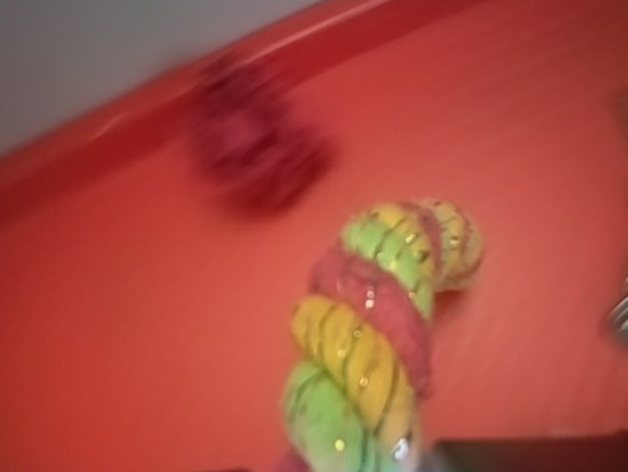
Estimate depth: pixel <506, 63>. Around 8.3in
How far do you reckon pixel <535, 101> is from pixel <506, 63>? Around 0.8in
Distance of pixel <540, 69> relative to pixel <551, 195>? Around 2.0in
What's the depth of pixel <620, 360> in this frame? Around 6.9in
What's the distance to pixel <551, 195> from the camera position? Around 7.6in
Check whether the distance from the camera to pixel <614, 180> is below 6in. No
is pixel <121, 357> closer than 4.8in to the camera No
